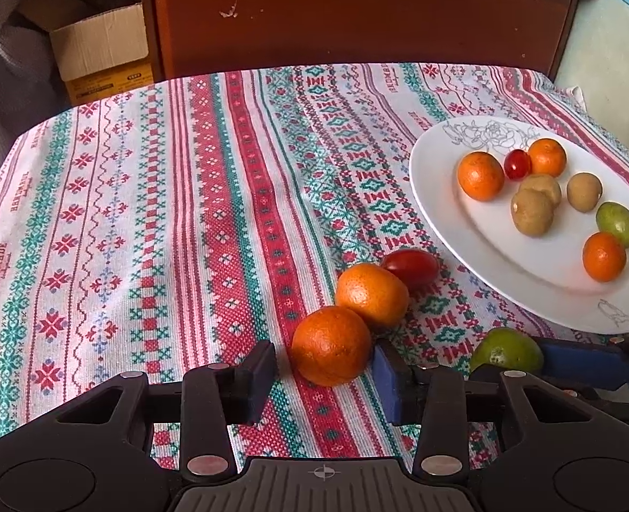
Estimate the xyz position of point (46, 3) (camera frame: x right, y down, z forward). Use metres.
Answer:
(-0.384, -0.355, 0.385)

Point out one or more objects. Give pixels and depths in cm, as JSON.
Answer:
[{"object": "loose cherry tomato", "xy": [410, 266], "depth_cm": 18.7}, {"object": "patterned tablecloth", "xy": [138, 231], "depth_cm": 21.5}]

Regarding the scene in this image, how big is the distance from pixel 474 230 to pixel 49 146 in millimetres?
317

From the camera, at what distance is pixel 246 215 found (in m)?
0.224

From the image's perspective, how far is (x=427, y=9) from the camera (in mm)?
312

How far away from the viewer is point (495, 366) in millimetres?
145

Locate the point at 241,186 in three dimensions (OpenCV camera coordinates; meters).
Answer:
(-0.045, -0.042, 0.240)

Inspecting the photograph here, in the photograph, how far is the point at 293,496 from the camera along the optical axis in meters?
0.052

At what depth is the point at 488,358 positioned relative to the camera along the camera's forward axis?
15.1cm

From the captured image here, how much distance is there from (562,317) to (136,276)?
21.6 centimetres

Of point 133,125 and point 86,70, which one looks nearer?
point 133,125

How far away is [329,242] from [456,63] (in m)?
0.283

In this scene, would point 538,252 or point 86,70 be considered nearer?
point 538,252

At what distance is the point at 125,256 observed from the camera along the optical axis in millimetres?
202

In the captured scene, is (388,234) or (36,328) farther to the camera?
(388,234)

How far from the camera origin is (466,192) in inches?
9.08

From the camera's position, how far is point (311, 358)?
151mm

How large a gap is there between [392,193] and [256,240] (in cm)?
9.1
